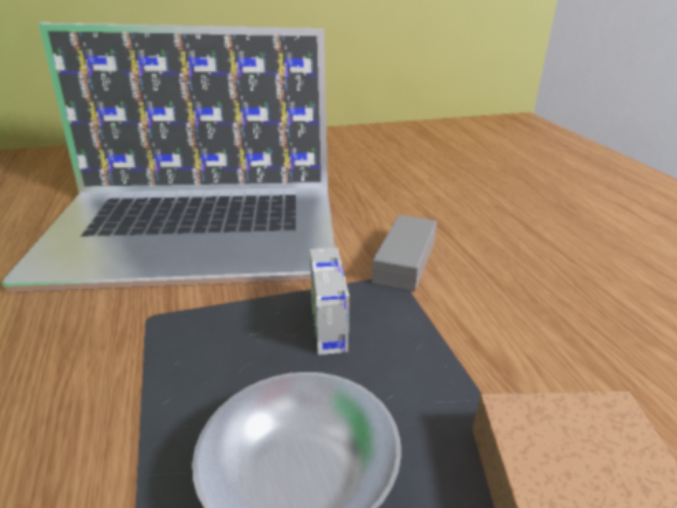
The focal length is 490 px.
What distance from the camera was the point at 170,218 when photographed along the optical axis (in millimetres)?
673

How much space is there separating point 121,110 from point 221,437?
0.525 metres

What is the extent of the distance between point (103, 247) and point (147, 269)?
0.270ft

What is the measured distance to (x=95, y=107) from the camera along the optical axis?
70.2cm

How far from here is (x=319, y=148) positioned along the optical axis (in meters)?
0.741

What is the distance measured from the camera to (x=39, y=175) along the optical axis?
0.828 meters

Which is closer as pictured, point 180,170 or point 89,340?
point 89,340

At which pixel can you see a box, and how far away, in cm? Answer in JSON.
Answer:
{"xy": [329, 300], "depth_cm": 42.9}

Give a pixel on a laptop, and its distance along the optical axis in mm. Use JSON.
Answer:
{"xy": [185, 156], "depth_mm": 734}

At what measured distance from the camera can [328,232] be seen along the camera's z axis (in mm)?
643

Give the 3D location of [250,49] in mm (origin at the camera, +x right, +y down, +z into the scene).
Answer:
(-118, -274, 686)

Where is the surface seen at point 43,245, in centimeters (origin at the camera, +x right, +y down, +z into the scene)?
(-35.0, -0.9, 61.2)

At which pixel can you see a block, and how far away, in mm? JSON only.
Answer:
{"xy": [404, 254], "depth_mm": 554}

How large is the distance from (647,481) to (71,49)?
0.775 m

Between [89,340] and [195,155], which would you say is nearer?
[89,340]

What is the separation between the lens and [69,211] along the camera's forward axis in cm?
69.1

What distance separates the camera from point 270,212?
0.688 meters

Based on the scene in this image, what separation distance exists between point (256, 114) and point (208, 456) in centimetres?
50.9

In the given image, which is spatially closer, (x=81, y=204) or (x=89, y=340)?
(x=89, y=340)

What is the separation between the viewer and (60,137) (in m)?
0.946

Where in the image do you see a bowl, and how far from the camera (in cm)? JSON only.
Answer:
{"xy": [296, 460], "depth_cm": 35.8}
